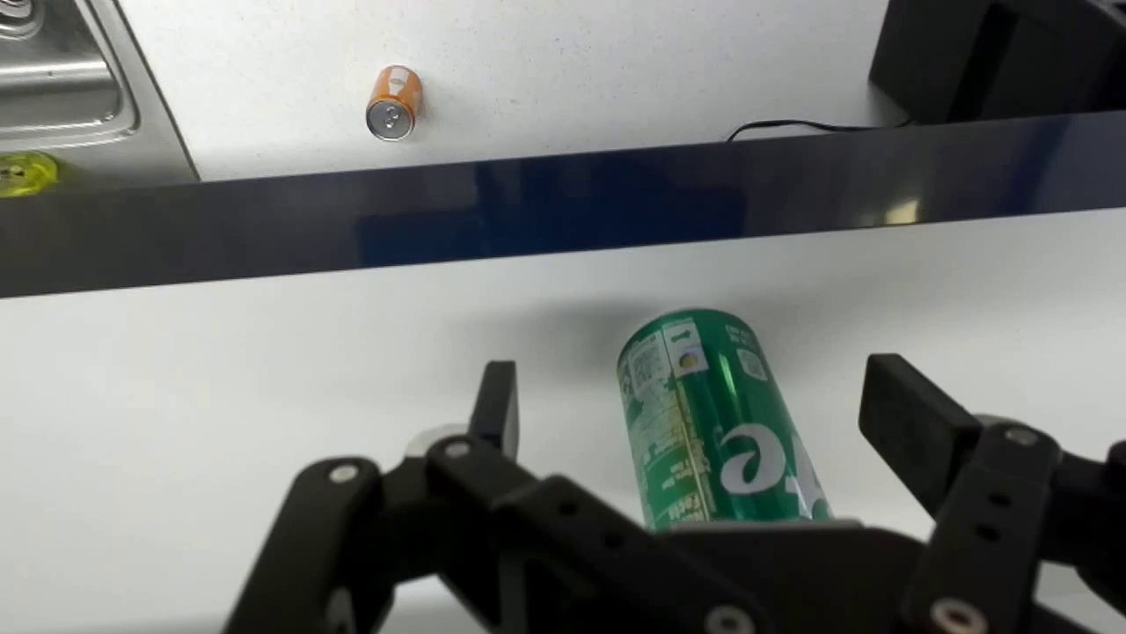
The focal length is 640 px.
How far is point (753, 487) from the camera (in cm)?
18.6
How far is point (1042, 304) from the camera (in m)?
0.261
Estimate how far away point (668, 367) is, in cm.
22.8
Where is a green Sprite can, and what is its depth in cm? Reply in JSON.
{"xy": [721, 460], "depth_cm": 19.3}
